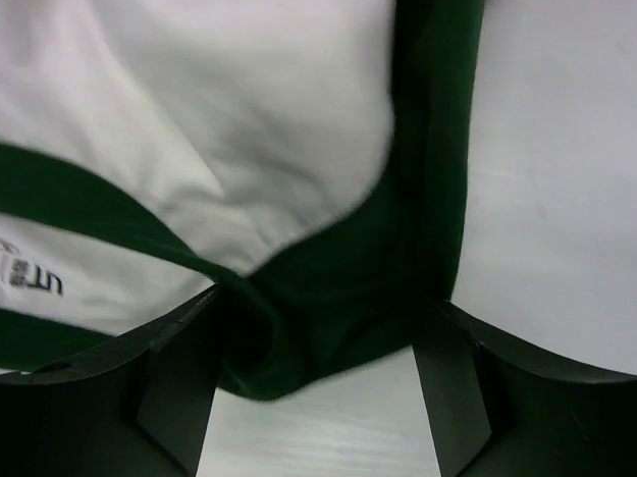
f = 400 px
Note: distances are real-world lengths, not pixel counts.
Between pixel (93, 334) and pixel (602, 196), the distance is 22 centimetres.
From the lens, pixel (564, 254) is about 17 centimetres away.
From the lens, pixel (591, 375) is about 7 centimetres away.
